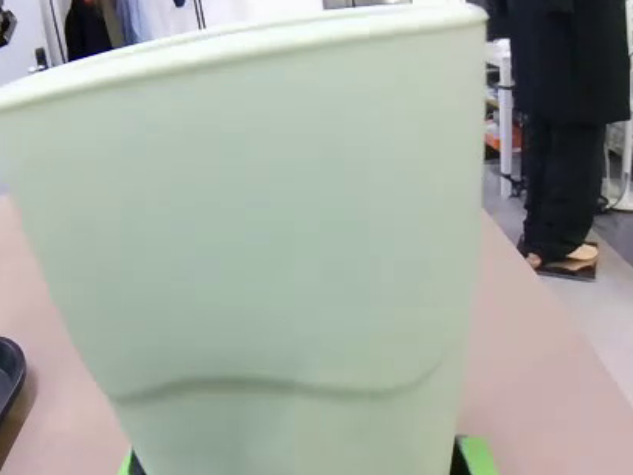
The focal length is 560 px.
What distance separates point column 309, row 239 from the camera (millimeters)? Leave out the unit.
62
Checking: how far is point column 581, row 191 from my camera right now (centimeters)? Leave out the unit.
185.2
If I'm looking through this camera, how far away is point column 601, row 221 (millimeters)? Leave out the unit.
2311
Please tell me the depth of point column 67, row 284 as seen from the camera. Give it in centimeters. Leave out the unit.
6.8
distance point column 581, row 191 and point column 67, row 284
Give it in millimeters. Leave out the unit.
2039
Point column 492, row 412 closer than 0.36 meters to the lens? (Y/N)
Y.
